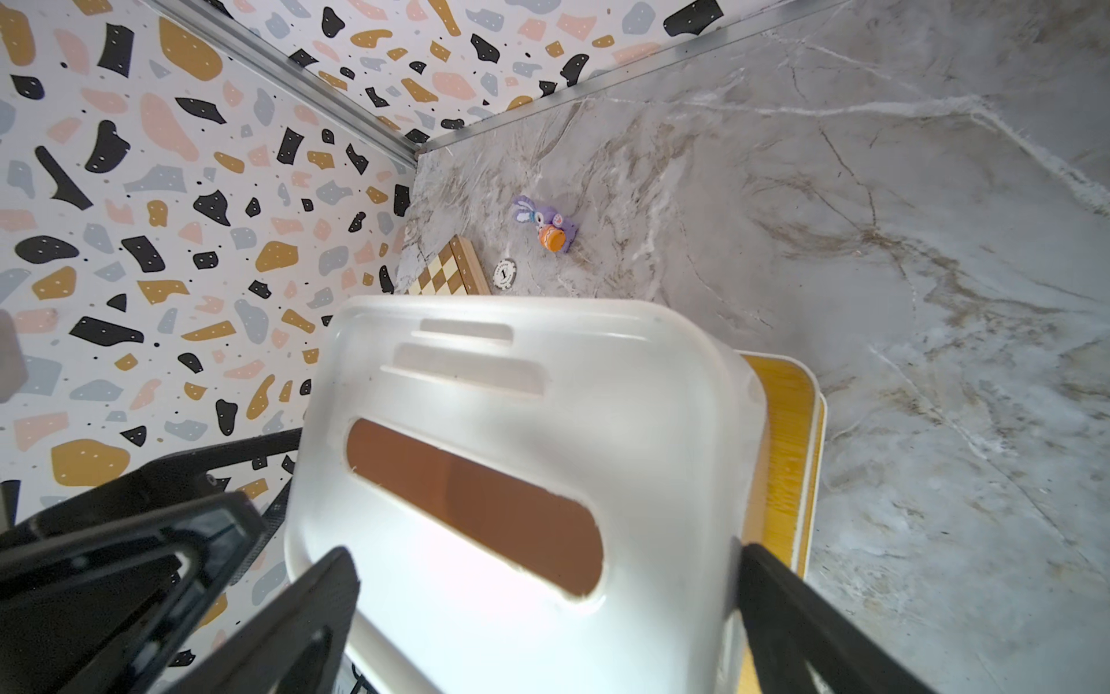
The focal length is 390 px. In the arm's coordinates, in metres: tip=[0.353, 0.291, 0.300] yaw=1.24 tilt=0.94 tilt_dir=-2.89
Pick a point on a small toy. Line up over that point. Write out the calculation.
Small toy: pixel (557, 227)
Spot straight below the gripper: (760, 497)
Gap right in the picture ≈ -0.166 m
Gap up in the picture ≈ 0.264 m
Picture right, in the arm's axes = (cos(yaw), sin(yaw)) = (cos(1.24), sin(1.24)) = (0.325, 0.946)
Picture up, in the arm's axes = (-sin(yaw), cos(yaw)) = (-0.946, 0.325)
Move = gap right × picture right + gap up × picture up = -0.166 × (0.325, 0.946) + 0.264 × (-0.946, 0.325) = (-0.304, -0.071) m
Target = tip + move = (0.353, 0.291) + (-0.304, -0.071) = (0.049, 0.220) m
Length of the move = √((-0.304)² + (-0.071)²) = 0.312 m
Lined up already (within 0.02 m)? 0.312 ≥ 0.02, so no
